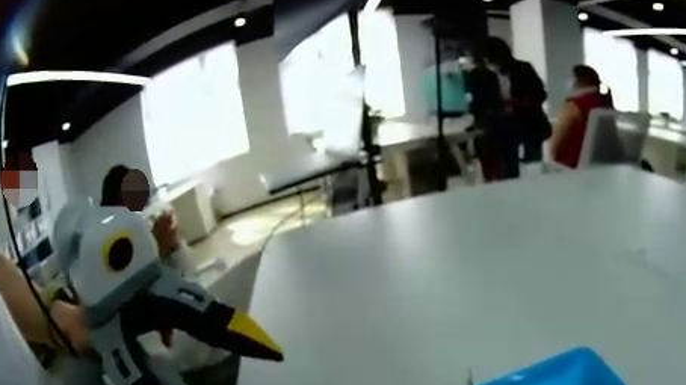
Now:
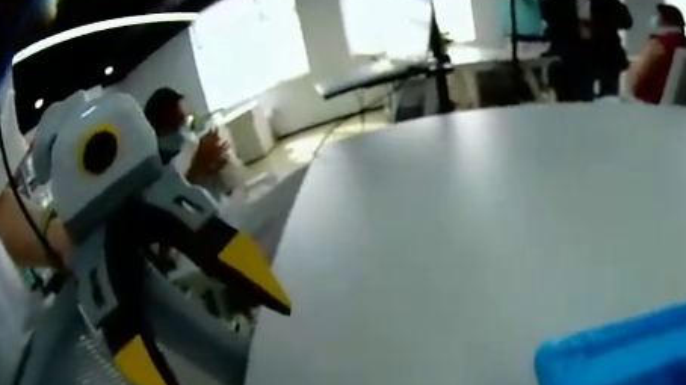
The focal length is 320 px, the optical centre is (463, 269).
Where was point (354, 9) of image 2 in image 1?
[292, 85]
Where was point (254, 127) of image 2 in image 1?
[197, 206]
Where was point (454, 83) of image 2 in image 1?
[384, 166]
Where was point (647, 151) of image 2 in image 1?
[555, 221]
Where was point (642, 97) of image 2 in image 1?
[562, 161]
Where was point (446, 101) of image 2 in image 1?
[377, 184]
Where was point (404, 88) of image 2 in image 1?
[338, 174]
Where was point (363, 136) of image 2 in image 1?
[307, 229]
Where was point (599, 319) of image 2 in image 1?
[506, 370]
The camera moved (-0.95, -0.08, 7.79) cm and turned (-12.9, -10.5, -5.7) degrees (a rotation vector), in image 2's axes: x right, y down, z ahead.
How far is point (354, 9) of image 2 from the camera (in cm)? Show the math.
Same point in image 1: (292, 85)
Lens distortion: too large to triangulate
Depth by eye ≈ 271.4 cm
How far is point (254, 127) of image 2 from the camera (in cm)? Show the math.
Same point in image 1: (197, 206)
Lens distortion: too large to triangulate
Depth by eye ≈ 284.1 cm
